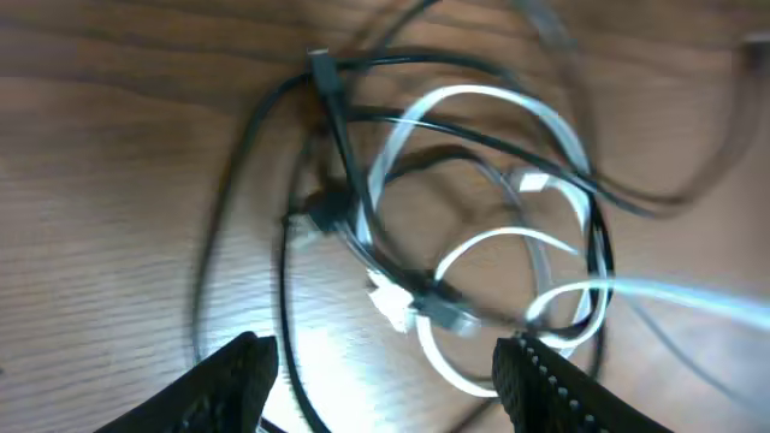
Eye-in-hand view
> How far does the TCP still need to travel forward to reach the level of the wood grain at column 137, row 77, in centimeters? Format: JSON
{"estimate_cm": 8}
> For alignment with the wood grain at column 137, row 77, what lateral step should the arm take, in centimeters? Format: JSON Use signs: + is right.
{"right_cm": -9}
